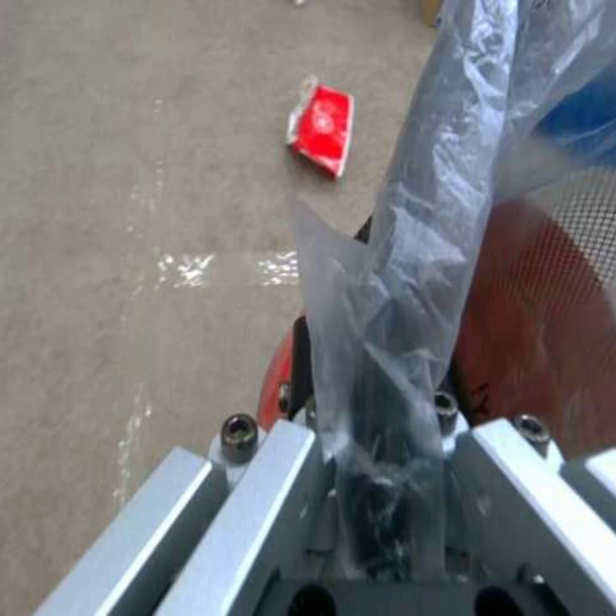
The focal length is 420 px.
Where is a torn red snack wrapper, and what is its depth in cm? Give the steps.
Position in the image: (320, 125)
Endpoints: (290, 113), (350, 137)
Apparent size = sqrt((350 - 290)^2 + (137 - 113)^2) = 65 px
Physical size ≈ 10.3 cm
Distance = focal length * physical size / apparent size = 420 * 10.3 / 65 = 66.6 cm
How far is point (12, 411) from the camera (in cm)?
47.3
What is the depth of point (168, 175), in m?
0.638
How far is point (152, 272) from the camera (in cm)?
56.9
